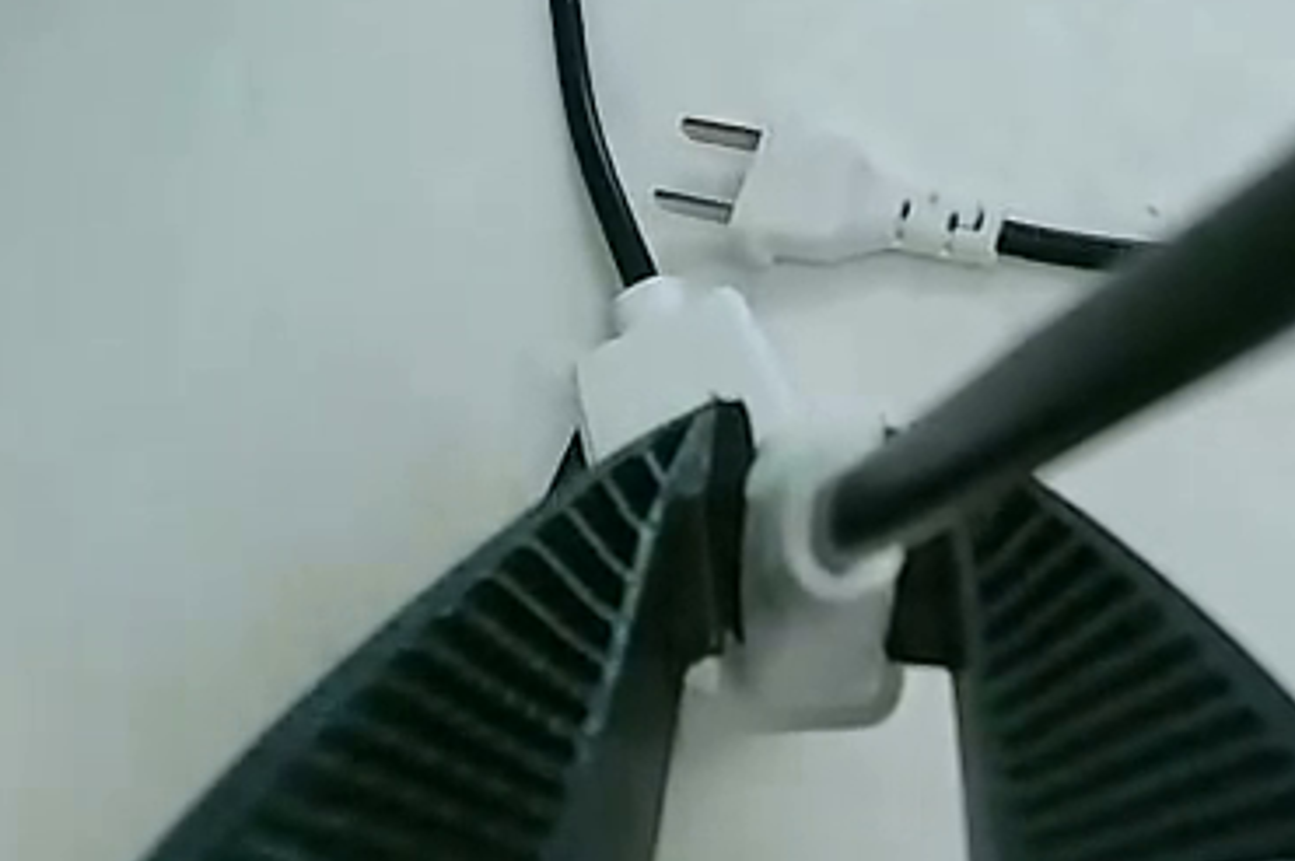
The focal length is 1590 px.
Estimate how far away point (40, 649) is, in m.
0.245
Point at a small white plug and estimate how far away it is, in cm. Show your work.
Pixel: (813, 201)
Endpoints: (824, 261), (832, 135)
Span in pixels = √((832 − 824)² + (261 − 135)²) = 126 px
True span ≈ 1.7 cm
Depth = focal length × true span / span in pixels = 1590 × 1.7 / 126 = 21.5 cm
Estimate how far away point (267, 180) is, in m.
0.266
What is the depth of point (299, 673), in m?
0.231
